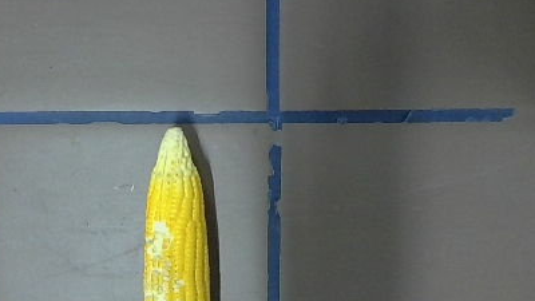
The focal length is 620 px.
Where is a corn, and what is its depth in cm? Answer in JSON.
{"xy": [177, 258], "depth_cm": 45.7}
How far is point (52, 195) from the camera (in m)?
0.497
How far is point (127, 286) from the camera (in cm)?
50.9
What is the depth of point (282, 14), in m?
0.468
